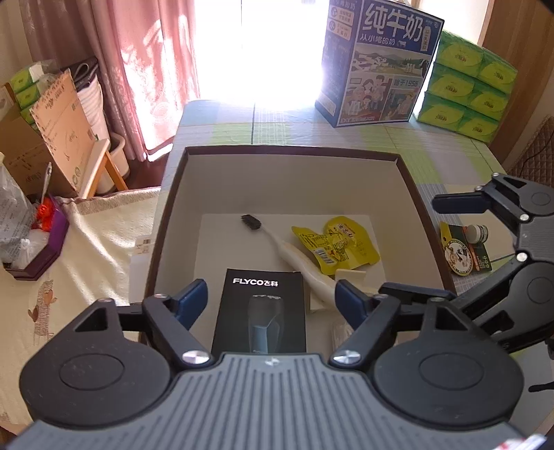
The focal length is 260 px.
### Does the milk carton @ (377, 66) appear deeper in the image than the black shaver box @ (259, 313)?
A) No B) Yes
B

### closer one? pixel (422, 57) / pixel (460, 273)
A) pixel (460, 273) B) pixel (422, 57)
A

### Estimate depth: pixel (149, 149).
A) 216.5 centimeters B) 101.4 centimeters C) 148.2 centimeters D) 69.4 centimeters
C

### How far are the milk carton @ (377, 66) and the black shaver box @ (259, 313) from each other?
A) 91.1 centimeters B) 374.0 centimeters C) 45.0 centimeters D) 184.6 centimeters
C

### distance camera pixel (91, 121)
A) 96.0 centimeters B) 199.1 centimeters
A

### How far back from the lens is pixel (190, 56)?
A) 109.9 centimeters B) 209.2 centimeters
A

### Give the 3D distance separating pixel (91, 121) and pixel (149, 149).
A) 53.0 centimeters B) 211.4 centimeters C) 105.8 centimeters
A

